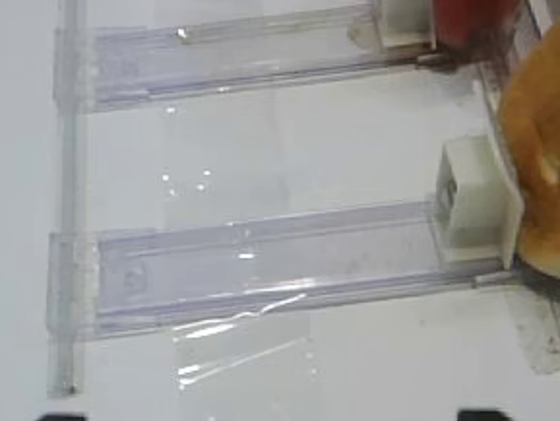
[request] Length of the straight line joining the spot at pixel (x=219, y=336) and the spot at pixel (x=392, y=249) (millimetres)? Roughly is fine.
[reply] 76 mm.
[request] Give the 3D distance separating the spot at pixel (x=553, y=315) and the spot at pixel (x=320, y=257). Measure in millimetres. Roughly is fine.
[reply] 89 mm.
[request] Estimate depth: the spot at pixel (x=229, y=146). Measure in millimetres. Roughly is fine.
[reply] 408 mm.
[request] So how far is the spot at pixel (x=361, y=245) from the spot at pixel (x=229, y=146) (millimetres)? Roughly is fine.
[reply] 76 mm.
[request] What's the depth to the spot at pixel (x=320, y=257) (millimetres)? Roughly is fine.
[reply] 371 mm.
[request] does the camera sit more than 250 mm from the spot at pixel (x=553, y=315)
Answer yes or no.
[reply] Yes.
[request] What's the depth to the spot at pixel (x=392, y=249) (millimetres)? Roughly is fine.
[reply] 371 mm.
